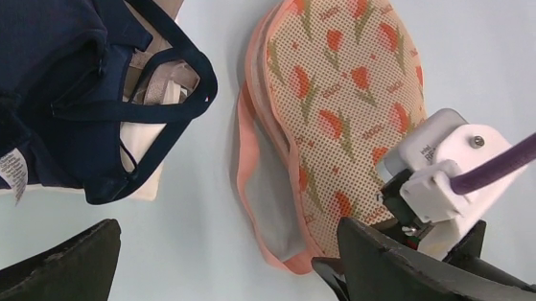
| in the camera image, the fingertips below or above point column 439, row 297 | above |
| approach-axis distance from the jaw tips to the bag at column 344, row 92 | 9 in |
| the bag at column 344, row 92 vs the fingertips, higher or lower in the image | higher |
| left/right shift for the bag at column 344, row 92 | right: 5 in |
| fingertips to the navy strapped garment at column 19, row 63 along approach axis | 3 in |
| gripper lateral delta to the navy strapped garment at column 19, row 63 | left: 4 in |
